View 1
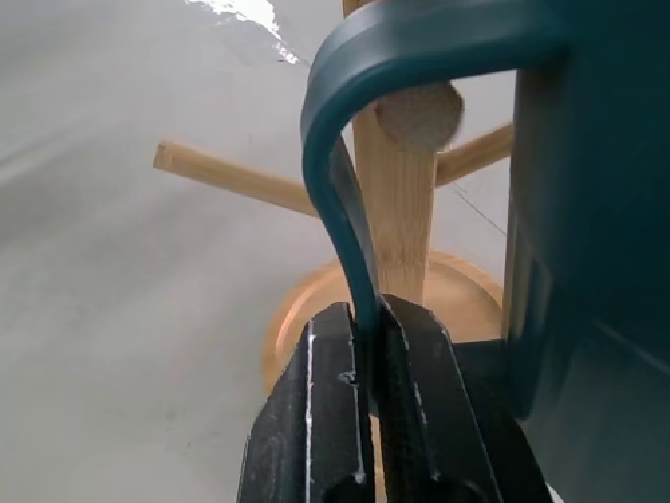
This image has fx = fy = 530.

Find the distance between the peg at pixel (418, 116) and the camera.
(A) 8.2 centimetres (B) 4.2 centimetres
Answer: (A) 8.2 centimetres
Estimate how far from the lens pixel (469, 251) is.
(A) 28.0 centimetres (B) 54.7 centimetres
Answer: (A) 28.0 centimetres
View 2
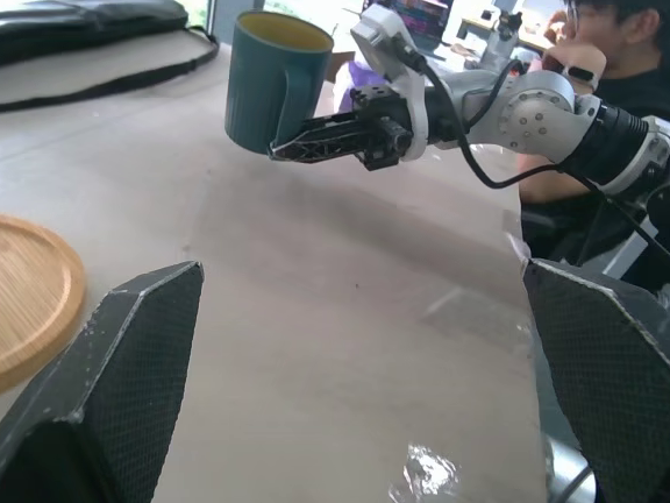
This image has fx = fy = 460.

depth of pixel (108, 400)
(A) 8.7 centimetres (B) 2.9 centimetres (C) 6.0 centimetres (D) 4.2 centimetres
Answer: (C) 6.0 centimetres
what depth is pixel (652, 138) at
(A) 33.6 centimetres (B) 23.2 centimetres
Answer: (A) 33.6 centimetres
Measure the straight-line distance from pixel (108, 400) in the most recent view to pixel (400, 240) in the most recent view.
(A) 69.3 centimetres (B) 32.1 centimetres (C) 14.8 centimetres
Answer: (B) 32.1 centimetres
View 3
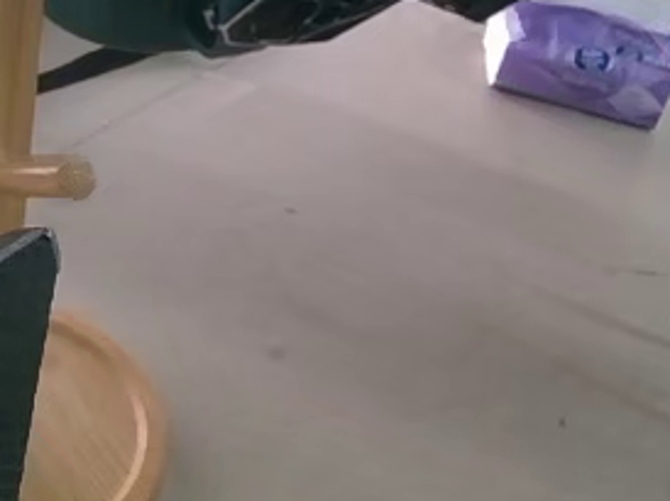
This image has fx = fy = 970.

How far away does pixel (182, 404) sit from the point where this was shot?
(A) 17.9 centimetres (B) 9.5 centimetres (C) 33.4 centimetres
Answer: (C) 33.4 centimetres
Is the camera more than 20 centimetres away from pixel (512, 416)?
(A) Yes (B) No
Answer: (A) Yes
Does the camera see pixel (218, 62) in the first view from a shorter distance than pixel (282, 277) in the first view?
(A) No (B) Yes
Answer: (A) No
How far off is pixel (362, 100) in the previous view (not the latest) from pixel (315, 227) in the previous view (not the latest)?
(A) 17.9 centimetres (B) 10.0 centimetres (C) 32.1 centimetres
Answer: (B) 10.0 centimetres
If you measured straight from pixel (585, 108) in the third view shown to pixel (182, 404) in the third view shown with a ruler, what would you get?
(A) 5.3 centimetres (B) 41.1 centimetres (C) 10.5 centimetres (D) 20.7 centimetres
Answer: (B) 41.1 centimetres
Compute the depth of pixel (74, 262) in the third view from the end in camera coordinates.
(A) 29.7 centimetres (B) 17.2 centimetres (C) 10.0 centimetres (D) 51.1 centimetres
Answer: (A) 29.7 centimetres
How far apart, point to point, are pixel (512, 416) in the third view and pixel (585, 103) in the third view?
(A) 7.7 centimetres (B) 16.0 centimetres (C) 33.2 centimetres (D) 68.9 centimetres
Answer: (C) 33.2 centimetres
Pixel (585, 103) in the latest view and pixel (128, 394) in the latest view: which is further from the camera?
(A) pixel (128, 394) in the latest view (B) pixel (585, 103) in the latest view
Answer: (B) pixel (585, 103) in the latest view
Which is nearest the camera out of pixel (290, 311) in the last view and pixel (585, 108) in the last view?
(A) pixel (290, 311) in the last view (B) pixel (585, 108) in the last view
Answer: (A) pixel (290, 311) in the last view
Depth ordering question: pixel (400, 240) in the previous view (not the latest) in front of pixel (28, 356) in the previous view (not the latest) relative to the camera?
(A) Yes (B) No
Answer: (B) No
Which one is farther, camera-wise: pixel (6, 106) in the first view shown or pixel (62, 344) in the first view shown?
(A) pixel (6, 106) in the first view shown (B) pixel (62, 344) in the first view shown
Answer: (A) pixel (6, 106) in the first view shown
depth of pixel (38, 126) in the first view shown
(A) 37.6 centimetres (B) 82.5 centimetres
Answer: (A) 37.6 centimetres
